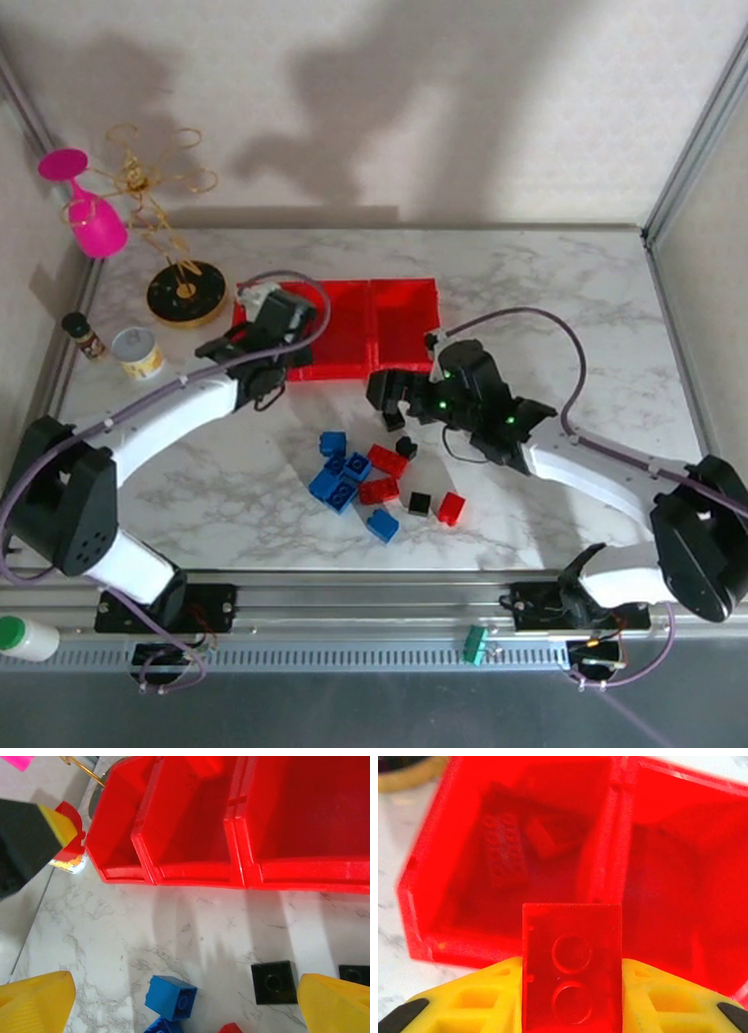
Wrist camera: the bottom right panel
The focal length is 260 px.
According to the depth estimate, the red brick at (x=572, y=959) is 0.083 m from the camera.
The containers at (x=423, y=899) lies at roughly 0.165 m from the camera.
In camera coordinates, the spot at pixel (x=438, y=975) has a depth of 0.214 m.
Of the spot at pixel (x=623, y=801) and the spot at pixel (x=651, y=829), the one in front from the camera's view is the spot at pixel (x=623, y=801).
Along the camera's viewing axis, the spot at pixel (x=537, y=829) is 0.233 m out.
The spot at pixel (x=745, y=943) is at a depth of 0.185 m.
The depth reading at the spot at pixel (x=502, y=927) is 0.229 m.
